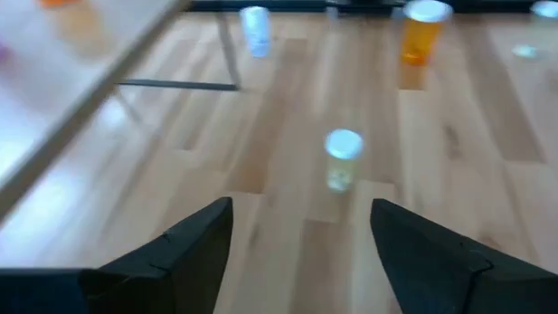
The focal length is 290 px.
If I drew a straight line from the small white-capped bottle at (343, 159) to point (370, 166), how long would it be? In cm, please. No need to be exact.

7

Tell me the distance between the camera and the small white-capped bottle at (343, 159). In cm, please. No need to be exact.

24

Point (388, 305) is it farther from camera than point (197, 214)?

yep

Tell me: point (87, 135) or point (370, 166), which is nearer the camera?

point (370, 166)

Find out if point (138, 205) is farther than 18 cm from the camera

yep

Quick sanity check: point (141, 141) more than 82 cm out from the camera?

nope

